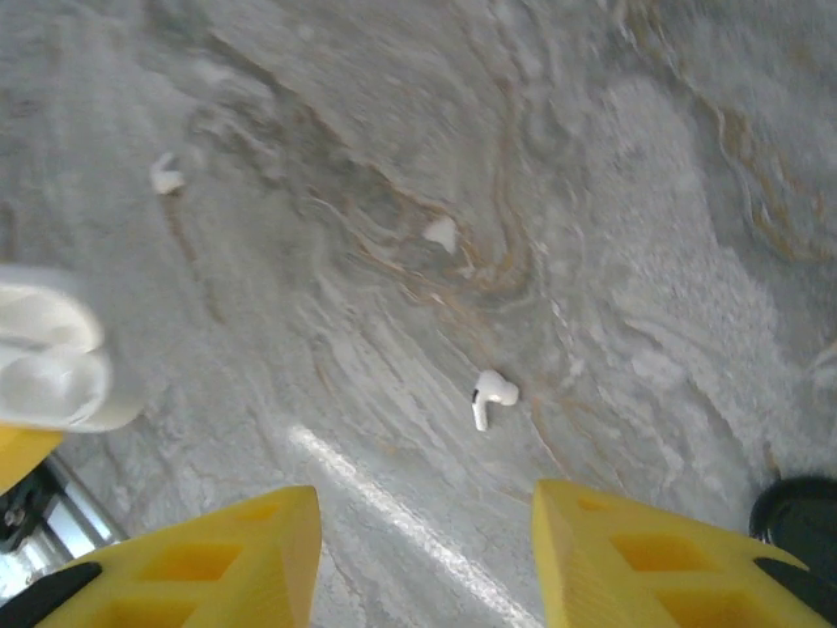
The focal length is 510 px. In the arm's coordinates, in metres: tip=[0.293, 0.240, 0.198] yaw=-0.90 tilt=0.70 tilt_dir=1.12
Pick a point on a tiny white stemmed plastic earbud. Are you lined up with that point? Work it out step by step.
Tiny white stemmed plastic earbud: pixel (495, 389)
Where the gripper would land if lowered vertically: (548, 436)
Gap right in the image ≈ -0.024 m
Gap up in the image ≈ 0.024 m
Image right, in the arm's axes = (cos(yaw), sin(yaw)) = (cos(-0.90), sin(-0.90)) = (0.622, -0.783)
Image up, in the arm's axes = (-sin(yaw), cos(yaw)) = (0.783, 0.622)
Move = gap right × image right + gap up × image up = -0.024 × (0.622, -0.783) + 0.024 × (0.783, 0.622) = (0.004, 0.034) m
Target = tip + move = (0.293, 0.240) + (0.004, 0.034) = (0.297, 0.274) m
Length of the move = √(0.004² + 0.034²) = 0.034 m
Lined up (within 0.02 m)? 0.034 ≥ 0.02, so no
